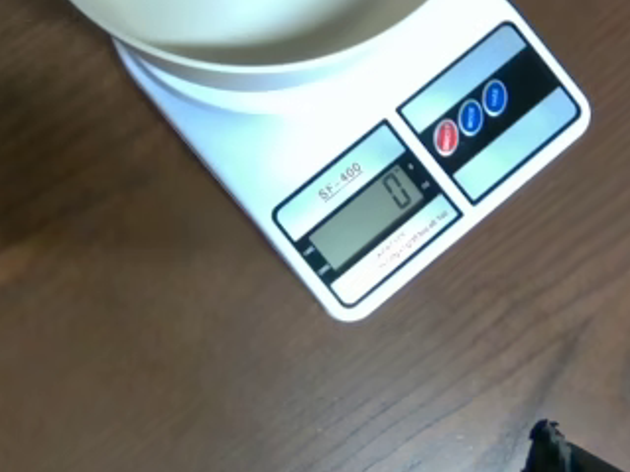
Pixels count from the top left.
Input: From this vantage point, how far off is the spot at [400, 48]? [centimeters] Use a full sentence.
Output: The scene depth at the spot at [400, 48] is 30.0 centimeters.
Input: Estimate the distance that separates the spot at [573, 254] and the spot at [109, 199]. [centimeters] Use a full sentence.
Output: The segment joining the spot at [573, 254] and the spot at [109, 199] has a length of 21.9 centimeters.
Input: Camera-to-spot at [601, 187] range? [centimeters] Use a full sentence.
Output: The z-distance from the camera to the spot at [601, 187] is 32.0 centimeters.
